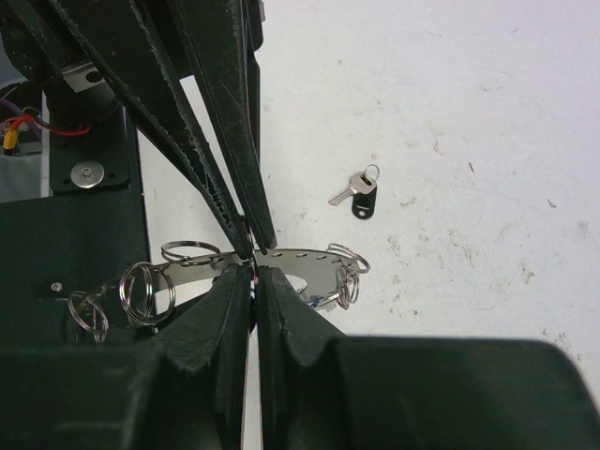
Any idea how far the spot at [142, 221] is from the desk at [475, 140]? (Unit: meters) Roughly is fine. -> Around 0.38 m.
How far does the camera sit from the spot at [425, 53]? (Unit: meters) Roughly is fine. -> Around 0.53 m.
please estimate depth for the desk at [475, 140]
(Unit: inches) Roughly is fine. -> Around 19 in.
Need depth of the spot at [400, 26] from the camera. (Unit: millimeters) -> Around 544 mm.
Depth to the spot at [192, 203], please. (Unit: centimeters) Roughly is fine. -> Around 38 cm.
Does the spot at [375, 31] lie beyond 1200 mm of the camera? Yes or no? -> No.
